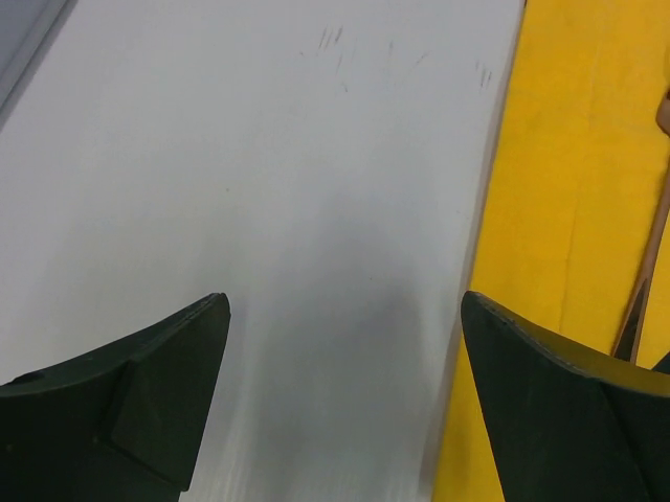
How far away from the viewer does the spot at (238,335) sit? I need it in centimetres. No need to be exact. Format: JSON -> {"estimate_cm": 18}
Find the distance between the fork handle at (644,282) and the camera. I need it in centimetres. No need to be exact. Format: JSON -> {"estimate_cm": 18}
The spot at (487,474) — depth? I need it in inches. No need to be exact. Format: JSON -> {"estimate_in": 6}
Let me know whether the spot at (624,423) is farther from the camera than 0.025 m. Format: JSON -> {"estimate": true}
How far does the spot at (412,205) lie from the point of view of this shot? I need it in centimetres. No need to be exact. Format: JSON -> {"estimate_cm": 20}
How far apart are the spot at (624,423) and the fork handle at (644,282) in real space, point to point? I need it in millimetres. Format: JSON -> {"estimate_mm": 154}
